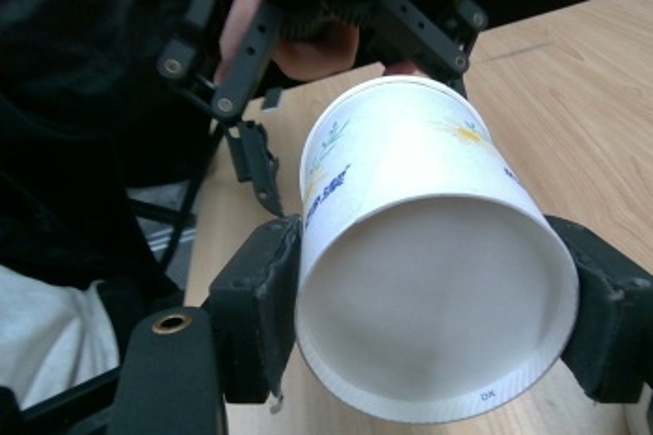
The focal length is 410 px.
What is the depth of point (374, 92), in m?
0.11
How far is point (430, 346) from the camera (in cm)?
7.8
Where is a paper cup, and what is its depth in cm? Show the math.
Pixel: (436, 313)
Endpoints: (296, 331), (521, 186)
Size in pixels = √((521 - 296)² + (331 - 186)²) = 268 px
True size ≈ 4.9 cm
Distance = focal length · true size / size in pixels = 410 · 4.9 / 268 = 7.5 cm
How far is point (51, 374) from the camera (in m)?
0.24
